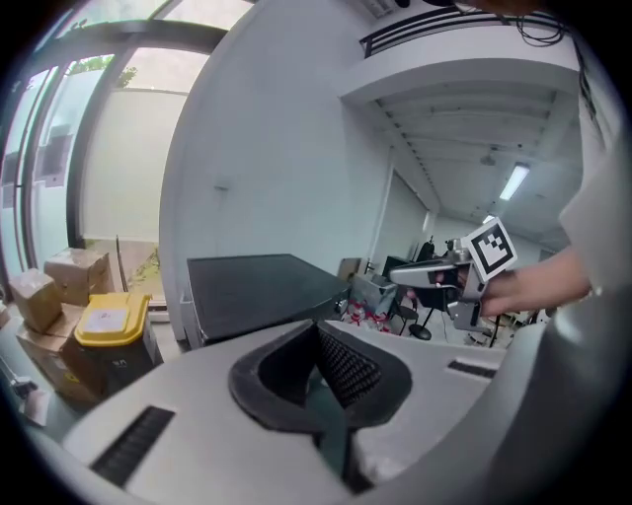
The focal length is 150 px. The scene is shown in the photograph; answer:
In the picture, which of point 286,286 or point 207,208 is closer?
point 286,286

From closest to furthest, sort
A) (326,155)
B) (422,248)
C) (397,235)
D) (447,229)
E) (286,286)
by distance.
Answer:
(286,286)
(326,155)
(397,235)
(422,248)
(447,229)

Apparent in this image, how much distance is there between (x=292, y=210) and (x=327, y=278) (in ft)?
2.446

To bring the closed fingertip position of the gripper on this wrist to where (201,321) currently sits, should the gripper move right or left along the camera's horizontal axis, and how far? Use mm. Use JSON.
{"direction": "left", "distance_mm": 275}

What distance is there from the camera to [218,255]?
960 millimetres

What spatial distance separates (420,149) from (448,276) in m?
2.999

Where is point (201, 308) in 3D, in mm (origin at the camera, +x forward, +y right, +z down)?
(320, -297, 154)

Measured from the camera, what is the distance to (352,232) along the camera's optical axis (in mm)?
1798

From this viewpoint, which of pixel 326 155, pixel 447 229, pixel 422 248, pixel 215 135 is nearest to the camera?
pixel 215 135

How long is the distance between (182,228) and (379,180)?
7.385ft

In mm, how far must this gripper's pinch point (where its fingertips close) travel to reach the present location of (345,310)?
571

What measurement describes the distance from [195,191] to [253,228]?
47.3 centimetres

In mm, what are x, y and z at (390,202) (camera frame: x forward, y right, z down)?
(2497, 1376, -861)

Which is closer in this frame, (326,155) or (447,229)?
(326,155)

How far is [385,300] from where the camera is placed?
1717 millimetres

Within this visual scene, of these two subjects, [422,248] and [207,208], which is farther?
[422,248]

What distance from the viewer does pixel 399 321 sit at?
2370 mm

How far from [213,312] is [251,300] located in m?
0.116

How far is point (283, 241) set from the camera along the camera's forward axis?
1.256 metres

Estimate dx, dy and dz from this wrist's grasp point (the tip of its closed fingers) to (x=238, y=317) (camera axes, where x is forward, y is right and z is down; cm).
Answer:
(22.5, -20.3, 11.9)

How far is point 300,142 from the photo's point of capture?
3.508 feet

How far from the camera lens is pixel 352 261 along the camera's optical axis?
191.2 cm

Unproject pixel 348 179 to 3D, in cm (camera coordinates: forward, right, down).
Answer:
(150.9, 35.4, -76.8)

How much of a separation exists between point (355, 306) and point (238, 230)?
4.546 feet

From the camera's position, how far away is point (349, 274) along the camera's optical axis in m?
1.952

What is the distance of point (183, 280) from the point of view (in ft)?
2.727

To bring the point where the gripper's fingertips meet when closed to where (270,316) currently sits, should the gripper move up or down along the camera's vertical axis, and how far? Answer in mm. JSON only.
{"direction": "down", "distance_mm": 125}
